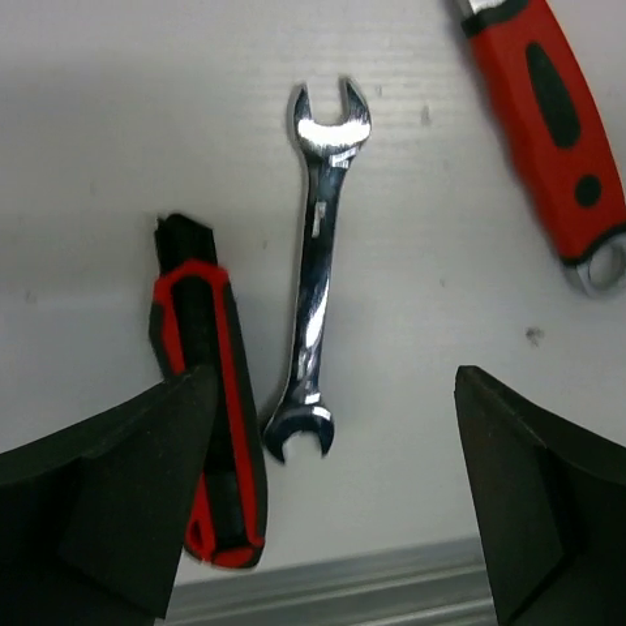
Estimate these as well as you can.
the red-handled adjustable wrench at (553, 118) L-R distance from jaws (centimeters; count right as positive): 7.8
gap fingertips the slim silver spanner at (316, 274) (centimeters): 5.8
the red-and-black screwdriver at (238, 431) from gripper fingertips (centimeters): 6.9
